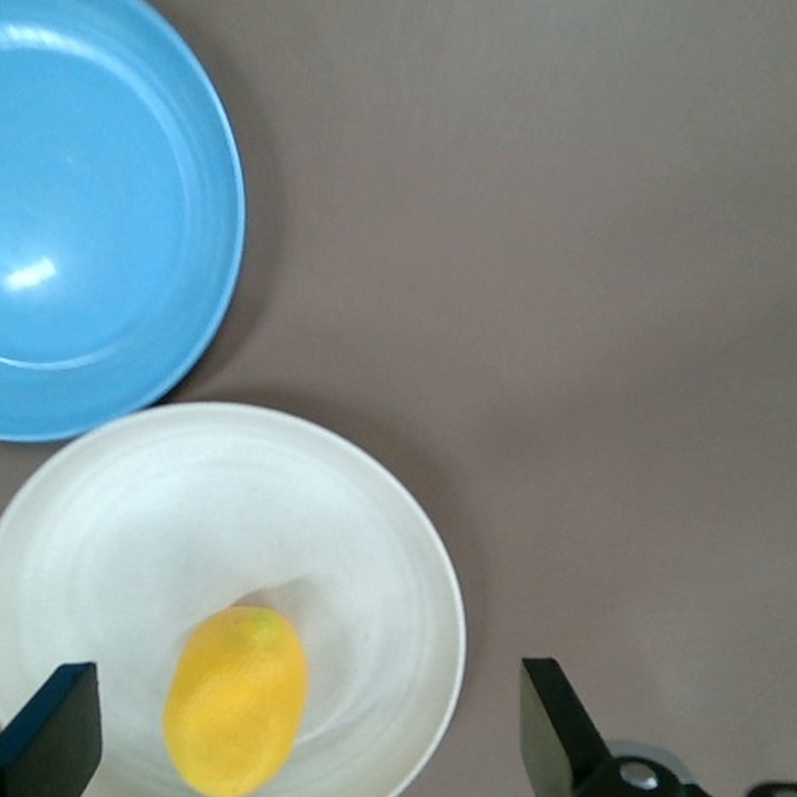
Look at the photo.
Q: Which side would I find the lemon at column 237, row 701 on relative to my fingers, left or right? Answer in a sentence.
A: In the photo, the lemon at column 237, row 701 is found to the left of the gripper.
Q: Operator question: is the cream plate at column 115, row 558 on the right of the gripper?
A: no
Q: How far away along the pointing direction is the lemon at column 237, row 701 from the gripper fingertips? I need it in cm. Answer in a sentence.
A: Looking down the gripper's axis, the fingertips are behind the lemon at column 237, row 701 by 11.4 centimetres.
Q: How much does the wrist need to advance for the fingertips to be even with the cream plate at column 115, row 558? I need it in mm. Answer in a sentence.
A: Measured along the approach axis, the fingertips are short of the cream plate at column 115, row 558 by 169 millimetres.
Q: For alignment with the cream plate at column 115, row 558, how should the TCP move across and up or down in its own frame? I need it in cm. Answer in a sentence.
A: The in-plane displacement from the gripper axis to the cream plate at column 115, row 558 amounts to 10.1 centimetres to the left and 2.8 centimetres down.
